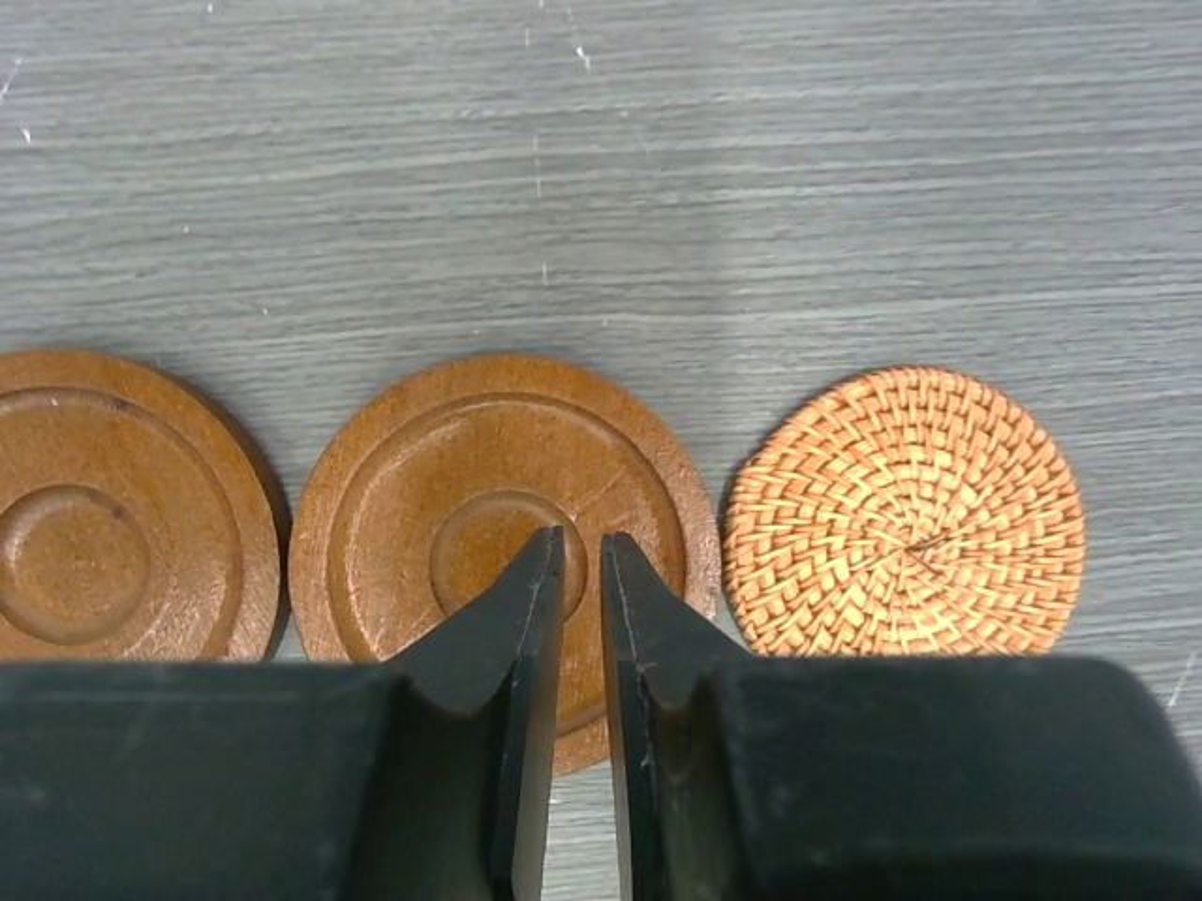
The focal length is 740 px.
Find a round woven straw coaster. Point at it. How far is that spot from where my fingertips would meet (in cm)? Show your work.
Where the fingertips would meet: pixel (580, 547), depth ≈ 14.9 cm
Round woven straw coaster: pixel (908, 520), depth ≈ 19.7 cm
Ahead = object depth - fingertip depth = 19.7 - 14.9 = 4.8 cm
Right of the fingertips ≈ 8.7 cm
Down from the fingertips ≈ -0.1 cm
Total distance = √(ahead² + right² + down²) = √(4.8² + 8.7² + (-0.1)²) = 9.9 cm
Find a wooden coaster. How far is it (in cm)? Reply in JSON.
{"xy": [481, 451], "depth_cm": 18.8}
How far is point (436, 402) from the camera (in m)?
0.184
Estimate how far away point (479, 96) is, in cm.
19.3
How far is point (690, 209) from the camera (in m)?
0.197
